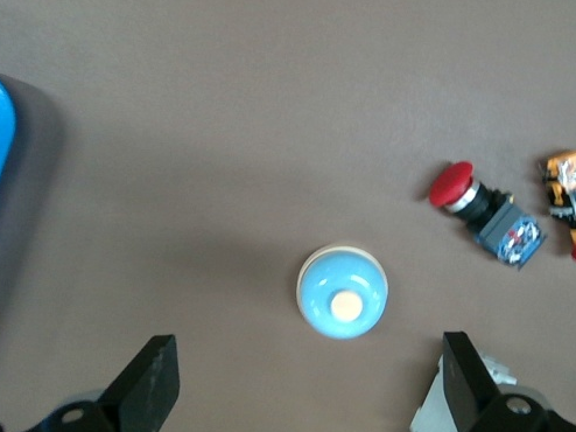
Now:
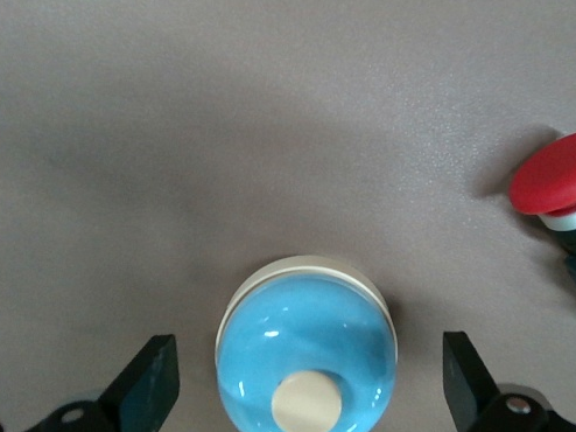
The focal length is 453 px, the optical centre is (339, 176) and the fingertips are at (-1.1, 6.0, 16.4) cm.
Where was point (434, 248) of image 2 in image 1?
[398, 230]
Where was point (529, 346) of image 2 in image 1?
[456, 273]
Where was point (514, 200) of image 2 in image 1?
[431, 200]
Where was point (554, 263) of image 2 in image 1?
[462, 228]
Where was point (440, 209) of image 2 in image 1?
[397, 210]
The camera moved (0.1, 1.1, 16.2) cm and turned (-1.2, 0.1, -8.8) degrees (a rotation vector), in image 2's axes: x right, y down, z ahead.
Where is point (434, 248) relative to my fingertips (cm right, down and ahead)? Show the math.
In image 1: (398, 230)
Lens distortion: small
Without the rotation = (398, 230) rotated by (1.2, -0.1, 8.8) degrees = (389, 229)
Shift in x = 389 - 434 = -45 px
Pixels from centre = 389 - 339 = 50 px
Depth = (focal length × move right - pixels from centre × move ahead) / shift = (453 × 0.1 - 50 × 16.2) / (-45) = (45.3 - 810) / (-45) = -764.7 / (-45) = 17.0 cm
Right of the camera = (x - centre x) × depth / focal length = (434 - 339) × 17.0 / 453 = 3.6 cm
Down from the camera = (y - centre y) × depth / focal length = (248 - 176) × 17.0 / 453 = 2.7 cm
Offset = (right, down, depth) - fingertips = (3.6, 2.7, 17.0) - (-1.1, 6.0, 16.4) = (4.7, -3.3, 0.6) cm
Between the fingers? no
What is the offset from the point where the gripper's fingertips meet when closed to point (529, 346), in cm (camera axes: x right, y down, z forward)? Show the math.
In image 1: (456, 273)
Lens distortion: small
Without the rotation = (456, 273) rotated by (1.2, -0.1, 8.8) degrees = (439, 280)
Shift in x = 439 - 529 = -90 px
Pixels from centre = 439 - 339 = 100 px
Depth = (focal length × move right - pixels from centre × move ahead) / shift = (453 × 0.1 - 100 × 16.2) / (-90) = (45.3 - 1620) / (-90) = -1574.7 / (-90) = 17.5 cm
Right of the camera = (x - centre x) × depth / focal length = (529 - 339) × 17.5 / 453 = 7.3 cm
Down from the camera = (y - centre y) × depth / focal length = (346 - 176) × 17.5 / 453 = 6.6 cm
Offset = (right, down, depth) - fingertips = (7.3, 6.6, 17.5) - (-1.1, 6.0, 16.4) = (8.4, 0.6, 1.1) cm
Between the fingers? no
